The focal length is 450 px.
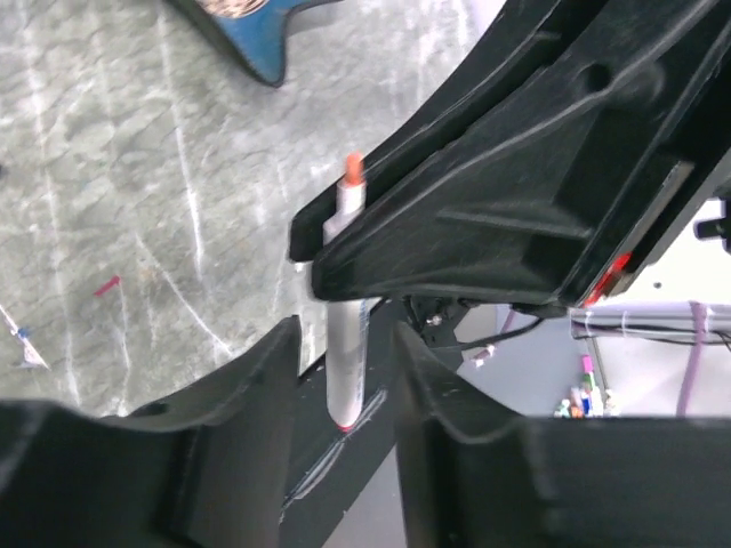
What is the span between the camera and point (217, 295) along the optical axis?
0.994 feet

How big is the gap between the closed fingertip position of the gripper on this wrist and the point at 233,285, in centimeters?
18.4

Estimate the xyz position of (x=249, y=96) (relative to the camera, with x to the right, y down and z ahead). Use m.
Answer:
(-0.085, -0.134, 0.329)

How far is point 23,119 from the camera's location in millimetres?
231

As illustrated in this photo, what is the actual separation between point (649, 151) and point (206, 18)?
271mm

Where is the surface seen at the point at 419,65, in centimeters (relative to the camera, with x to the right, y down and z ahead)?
(6.1, -23.0, 48.4)

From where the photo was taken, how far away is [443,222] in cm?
11.3

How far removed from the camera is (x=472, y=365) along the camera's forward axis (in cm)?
51.7

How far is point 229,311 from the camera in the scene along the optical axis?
30.9cm

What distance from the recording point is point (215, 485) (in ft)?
0.218

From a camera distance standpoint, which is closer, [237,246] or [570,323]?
[237,246]

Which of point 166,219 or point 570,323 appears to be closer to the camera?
point 166,219

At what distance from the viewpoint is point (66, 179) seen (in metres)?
0.243

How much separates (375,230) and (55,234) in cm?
21.6

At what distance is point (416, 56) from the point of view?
0.480 meters

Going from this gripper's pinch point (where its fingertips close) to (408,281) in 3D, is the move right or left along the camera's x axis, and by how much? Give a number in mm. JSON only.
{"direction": "right", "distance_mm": 18}

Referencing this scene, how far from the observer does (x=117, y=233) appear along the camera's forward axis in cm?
26.0

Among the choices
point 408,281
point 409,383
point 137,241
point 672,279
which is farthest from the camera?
point 672,279

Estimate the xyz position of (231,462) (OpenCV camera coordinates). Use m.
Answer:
(-0.022, 0.031, 0.074)

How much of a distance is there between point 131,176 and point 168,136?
0.037 meters

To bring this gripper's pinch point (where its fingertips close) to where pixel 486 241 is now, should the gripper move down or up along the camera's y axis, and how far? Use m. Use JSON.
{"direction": "up", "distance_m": 0.028}

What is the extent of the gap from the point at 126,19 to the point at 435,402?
0.305 metres

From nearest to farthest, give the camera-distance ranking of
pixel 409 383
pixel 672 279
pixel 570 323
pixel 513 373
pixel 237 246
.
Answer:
pixel 409 383 → pixel 237 246 → pixel 672 279 → pixel 513 373 → pixel 570 323

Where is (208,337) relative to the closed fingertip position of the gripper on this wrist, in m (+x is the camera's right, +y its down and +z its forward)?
(-0.098, 0.023, 0.147)

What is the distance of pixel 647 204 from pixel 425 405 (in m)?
0.085

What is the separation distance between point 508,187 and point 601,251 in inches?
1.40

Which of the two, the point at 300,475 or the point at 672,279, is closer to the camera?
the point at 300,475
